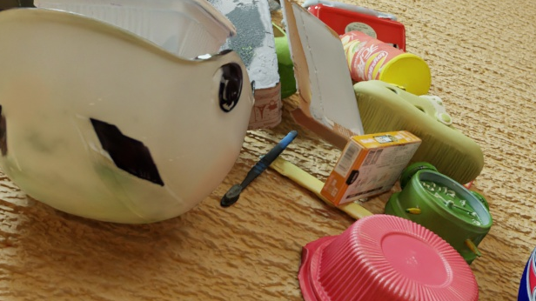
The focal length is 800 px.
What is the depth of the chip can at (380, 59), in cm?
112.1
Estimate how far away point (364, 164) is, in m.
0.888
